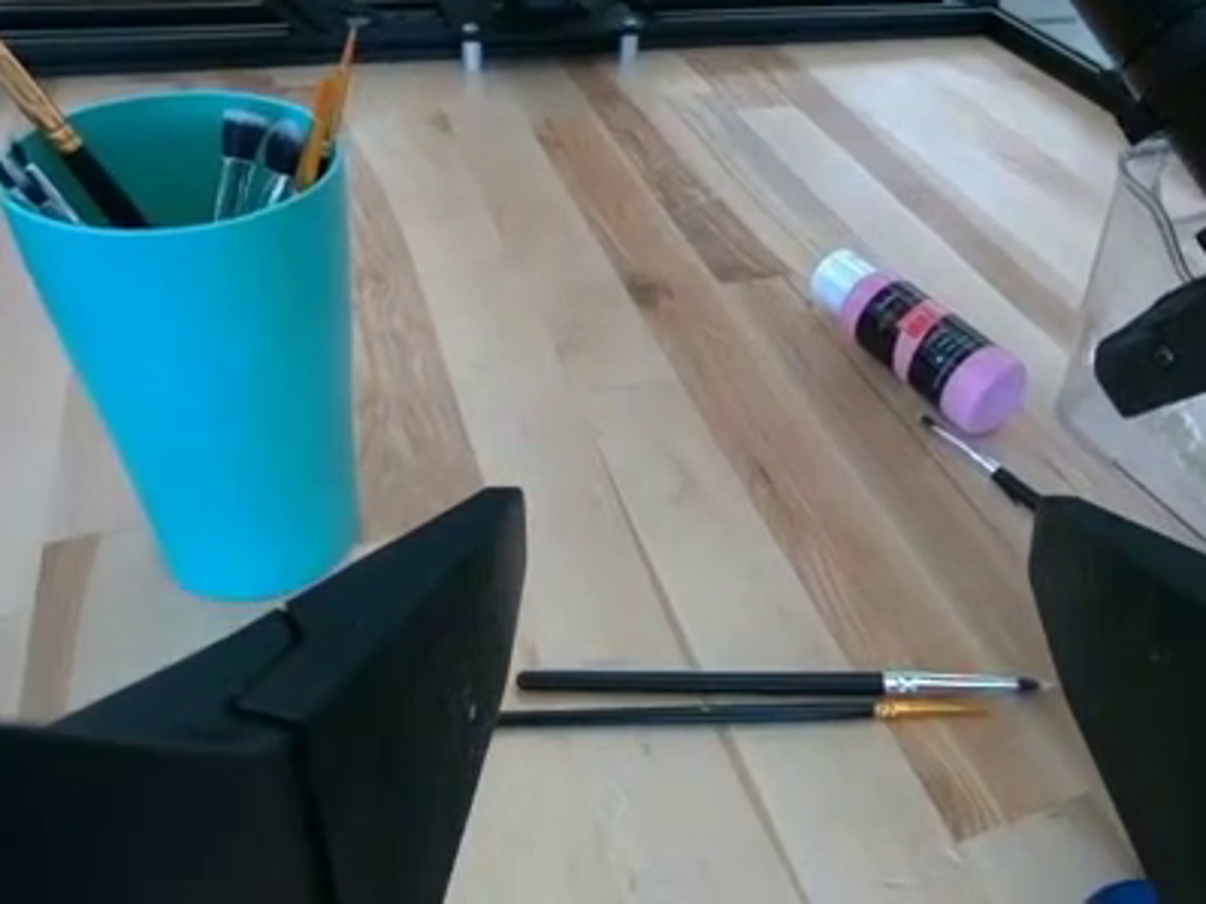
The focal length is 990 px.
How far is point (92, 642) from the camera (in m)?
0.273
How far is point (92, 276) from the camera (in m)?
0.215
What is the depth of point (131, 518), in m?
0.310
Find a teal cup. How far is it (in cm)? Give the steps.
Pixel: (194, 303)
Edges: (91, 395), (349, 276)
Apparent span = √((349 − 91)² + (395 − 276)²) = 284 px
Actual span ≈ 6.8 cm
Distance = focal length × actual span / apparent span = 990 × 6.8 / 284 = 23.7 cm
